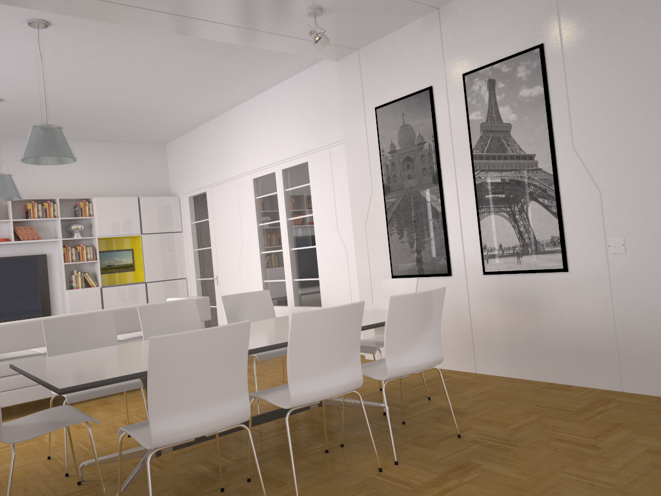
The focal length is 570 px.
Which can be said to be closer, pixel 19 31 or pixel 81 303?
pixel 19 31

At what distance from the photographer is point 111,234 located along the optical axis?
9.47 m

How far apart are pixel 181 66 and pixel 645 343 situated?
17.8ft

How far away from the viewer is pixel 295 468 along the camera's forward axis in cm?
324

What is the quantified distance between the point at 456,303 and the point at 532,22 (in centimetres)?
246

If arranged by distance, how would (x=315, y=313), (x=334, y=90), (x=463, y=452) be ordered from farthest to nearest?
(x=334, y=90)
(x=463, y=452)
(x=315, y=313)

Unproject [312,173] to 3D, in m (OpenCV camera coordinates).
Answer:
(-0.22, -0.78, 7.13)

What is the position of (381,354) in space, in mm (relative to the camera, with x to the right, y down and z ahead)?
(368, 862, 4154)

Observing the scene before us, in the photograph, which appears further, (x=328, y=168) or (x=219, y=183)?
(x=219, y=183)

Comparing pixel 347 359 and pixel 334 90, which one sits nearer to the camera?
pixel 347 359

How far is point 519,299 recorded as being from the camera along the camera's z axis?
4.74 m

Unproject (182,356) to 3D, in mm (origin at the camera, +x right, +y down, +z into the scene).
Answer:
(-623, 505, 2407)

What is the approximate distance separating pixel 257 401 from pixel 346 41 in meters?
3.62

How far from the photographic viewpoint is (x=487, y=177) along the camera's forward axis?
490cm

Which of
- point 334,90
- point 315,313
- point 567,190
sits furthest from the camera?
point 334,90

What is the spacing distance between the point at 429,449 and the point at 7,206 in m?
7.93

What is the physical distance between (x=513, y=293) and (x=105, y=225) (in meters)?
7.02

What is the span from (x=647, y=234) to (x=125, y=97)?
20.8 feet

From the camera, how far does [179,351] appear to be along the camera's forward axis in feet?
7.86

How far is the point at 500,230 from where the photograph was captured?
482 centimetres

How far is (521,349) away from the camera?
4.75 meters

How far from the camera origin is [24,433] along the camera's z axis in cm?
282

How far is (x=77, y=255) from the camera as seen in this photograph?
915 cm
